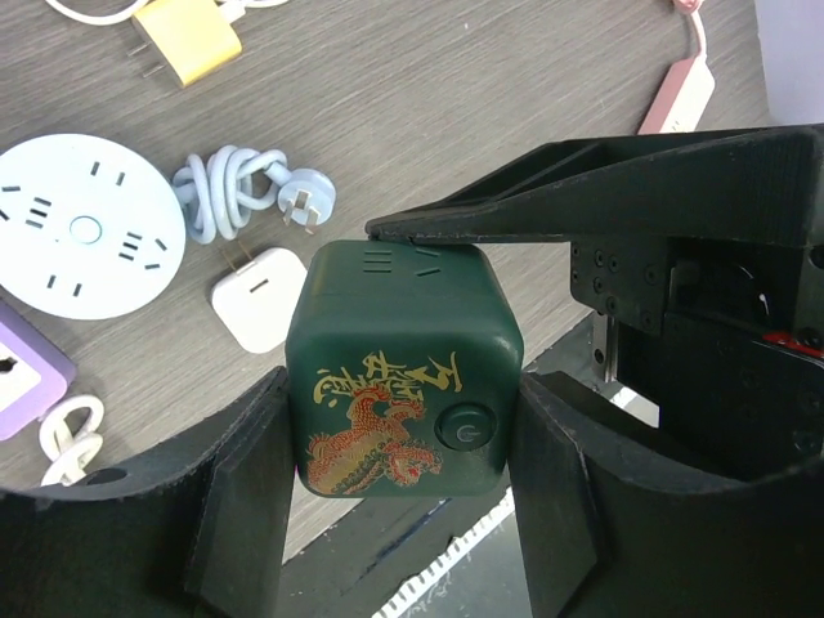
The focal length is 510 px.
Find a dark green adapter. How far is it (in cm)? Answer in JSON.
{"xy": [404, 344], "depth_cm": 11.3}
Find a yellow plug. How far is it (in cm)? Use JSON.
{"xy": [193, 35], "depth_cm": 28.2}
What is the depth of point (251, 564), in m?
0.087
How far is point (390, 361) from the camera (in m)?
0.114
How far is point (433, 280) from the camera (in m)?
0.133
